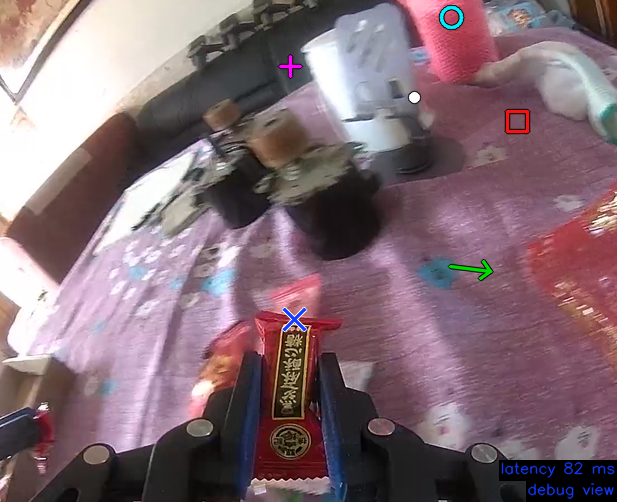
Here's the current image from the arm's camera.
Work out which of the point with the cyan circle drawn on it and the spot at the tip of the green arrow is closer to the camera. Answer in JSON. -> {"estimate": "spot at the tip of the green arrow"}
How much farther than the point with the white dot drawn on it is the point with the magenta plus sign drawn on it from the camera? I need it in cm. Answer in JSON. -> {"estimate_cm": 96}
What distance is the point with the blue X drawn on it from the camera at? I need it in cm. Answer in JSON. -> {"estimate_cm": 13}
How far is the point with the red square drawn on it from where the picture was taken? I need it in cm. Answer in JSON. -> {"estimate_cm": 22}
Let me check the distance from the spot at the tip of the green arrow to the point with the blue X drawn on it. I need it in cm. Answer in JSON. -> {"estimate_cm": 10}
